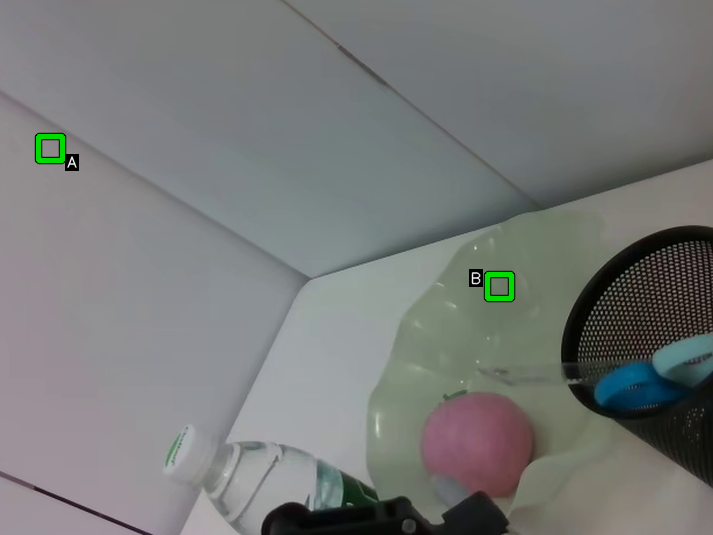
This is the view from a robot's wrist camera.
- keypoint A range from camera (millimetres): 796
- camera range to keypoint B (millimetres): 494
